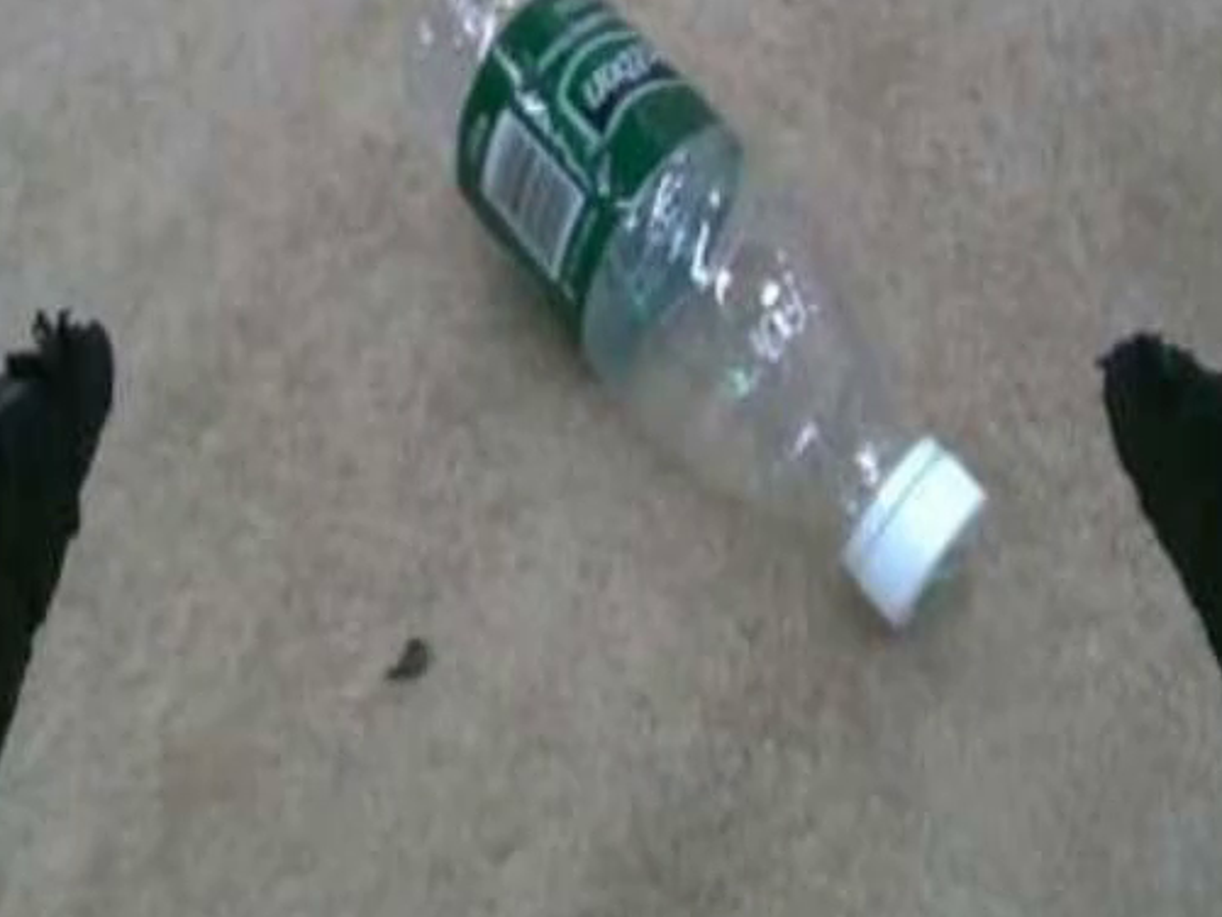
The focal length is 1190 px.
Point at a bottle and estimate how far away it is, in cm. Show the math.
Pixel: (674, 252)
Endpoints: (588, 367), (770, 231)
Size in pixels = sqrt((770 - 588)^2 + (367 - 231)^2) = 227 px
True size: about 5.4 cm
Distance from the camera = focal length * true size / size in pixels = 1190 * 5.4 / 227 = 28.3 cm
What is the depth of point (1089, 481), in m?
0.311
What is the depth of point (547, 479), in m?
0.318
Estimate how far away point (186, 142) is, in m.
0.393
